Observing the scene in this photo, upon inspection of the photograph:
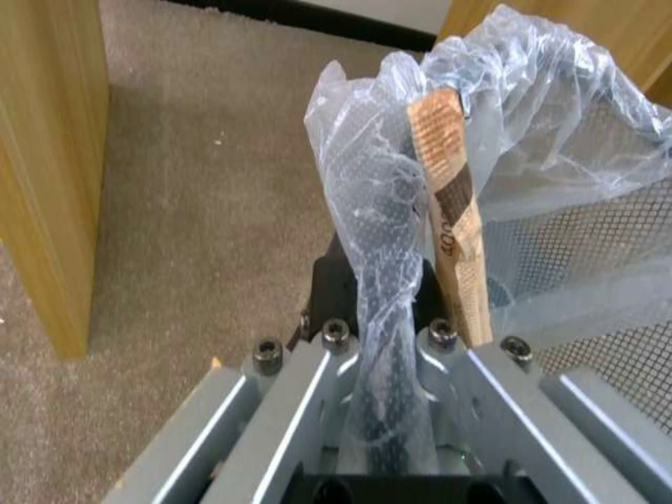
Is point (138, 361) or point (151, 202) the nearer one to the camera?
point (138, 361)

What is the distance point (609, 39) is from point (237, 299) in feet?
1.920

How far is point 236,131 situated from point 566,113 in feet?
1.885

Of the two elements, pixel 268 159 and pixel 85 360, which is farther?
pixel 268 159

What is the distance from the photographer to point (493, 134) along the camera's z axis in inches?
5.39

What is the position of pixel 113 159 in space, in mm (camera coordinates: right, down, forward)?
(-340, -111, 516)

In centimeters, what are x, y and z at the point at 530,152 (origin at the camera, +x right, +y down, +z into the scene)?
(9.2, -3.7, 16.0)

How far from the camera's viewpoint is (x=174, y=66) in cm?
66.4

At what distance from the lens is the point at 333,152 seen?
11.7 cm

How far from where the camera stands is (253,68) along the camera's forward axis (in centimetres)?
75.0

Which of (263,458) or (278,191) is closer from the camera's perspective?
(263,458)

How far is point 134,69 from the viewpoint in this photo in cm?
62.5

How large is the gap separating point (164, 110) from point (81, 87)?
0.660 feet

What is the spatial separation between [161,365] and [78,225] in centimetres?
14.6

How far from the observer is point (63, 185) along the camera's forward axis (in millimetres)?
321

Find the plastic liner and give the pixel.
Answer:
[381,211]

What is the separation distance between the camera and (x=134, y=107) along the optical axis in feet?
1.904

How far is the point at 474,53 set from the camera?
0.126 meters
